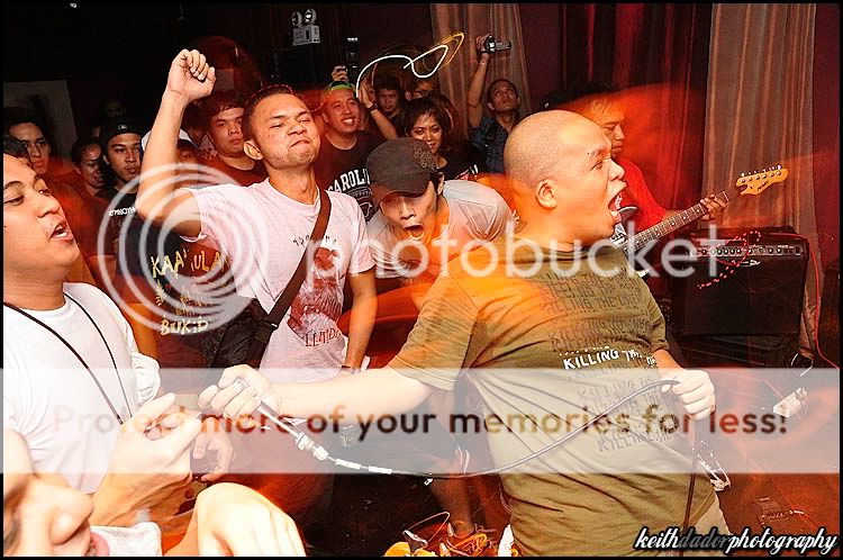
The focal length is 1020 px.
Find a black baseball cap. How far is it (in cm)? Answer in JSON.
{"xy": [400, 168], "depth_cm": 323.4}
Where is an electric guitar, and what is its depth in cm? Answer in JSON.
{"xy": [699, 208], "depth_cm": 396.9}
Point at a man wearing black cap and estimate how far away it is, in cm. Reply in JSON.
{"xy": [425, 214], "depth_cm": 325.8}
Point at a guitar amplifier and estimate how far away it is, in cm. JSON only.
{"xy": [742, 286], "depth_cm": 387.5}
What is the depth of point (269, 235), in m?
3.140
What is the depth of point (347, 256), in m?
3.241
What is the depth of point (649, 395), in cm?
259.8
